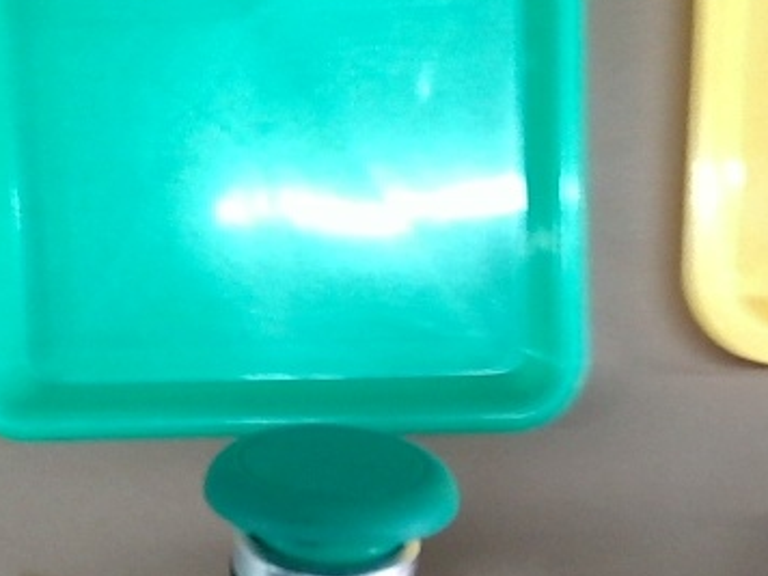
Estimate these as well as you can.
Query: would the green button at <335, 499> be more than 67mm across
Write 1 for yes and 0 for no.
Result: 0
Query: Of the green tray at <257, 106> and the green button at <335, 499>, which is a longer way from the camera?
Result: the green tray
Query: The green tray at <257, 106> from the green button at <335, 499>, distance? In mm, please.
Result: 252mm
